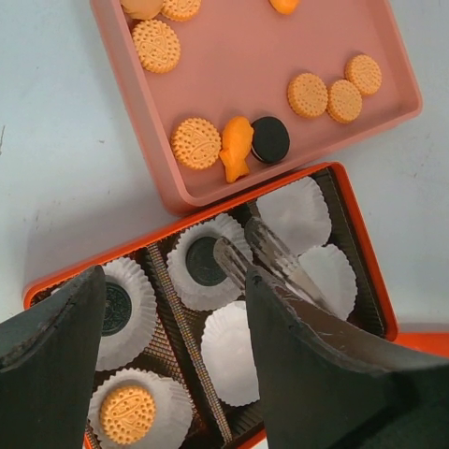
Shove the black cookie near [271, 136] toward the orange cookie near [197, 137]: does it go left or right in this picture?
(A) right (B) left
(B) left

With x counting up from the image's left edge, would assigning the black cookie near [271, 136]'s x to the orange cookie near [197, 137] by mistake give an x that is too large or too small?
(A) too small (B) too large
(B) too large

